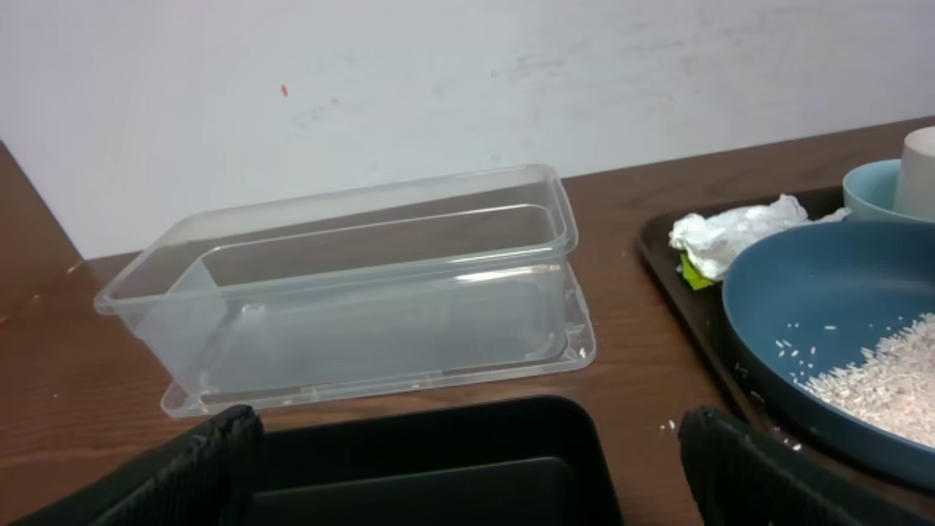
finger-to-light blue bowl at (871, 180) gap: 17.5 inches.
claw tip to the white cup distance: 16.0 inches.
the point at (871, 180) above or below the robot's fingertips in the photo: Above.
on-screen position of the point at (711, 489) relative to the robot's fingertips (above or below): Below.
